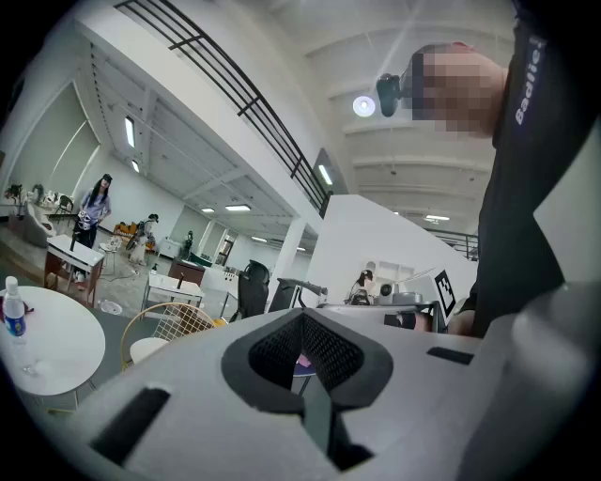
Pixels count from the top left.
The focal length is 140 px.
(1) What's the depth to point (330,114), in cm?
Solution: Point (330,114) appears at a camera distance of 336.1 cm.
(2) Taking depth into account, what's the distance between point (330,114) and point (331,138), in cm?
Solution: Between point (330,114) and point (331,138), the distance is 76.7 cm.
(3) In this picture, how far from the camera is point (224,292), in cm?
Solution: From the viewpoint of this photo, point (224,292) is 438.7 cm away.
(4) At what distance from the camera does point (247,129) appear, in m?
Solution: Measured from the camera, point (247,129) is 1.663 m away.
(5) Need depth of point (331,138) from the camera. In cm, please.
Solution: Point (331,138) sits 370.4 cm from the camera.
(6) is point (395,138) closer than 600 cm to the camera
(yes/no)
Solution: yes
